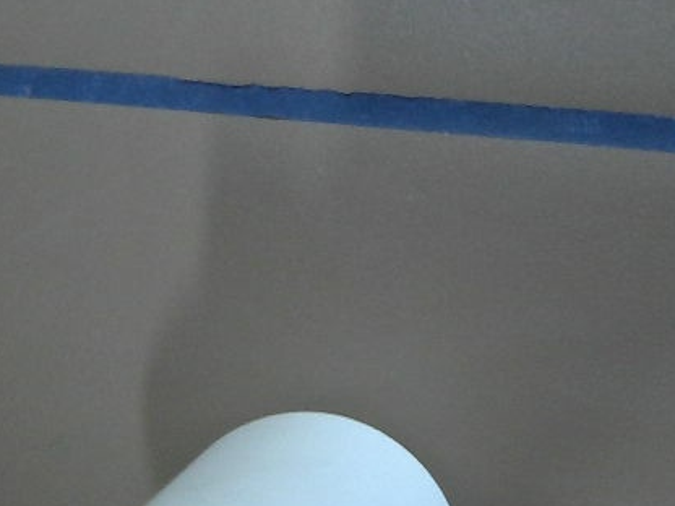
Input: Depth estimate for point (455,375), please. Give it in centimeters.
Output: 22 cm.
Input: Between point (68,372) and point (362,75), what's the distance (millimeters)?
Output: 129 mm.
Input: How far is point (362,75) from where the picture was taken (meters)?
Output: 0.22 m.
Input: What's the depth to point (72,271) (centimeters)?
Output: 24 cm.
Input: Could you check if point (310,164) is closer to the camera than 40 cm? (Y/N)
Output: Y.
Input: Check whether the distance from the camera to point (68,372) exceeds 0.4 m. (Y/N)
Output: N.
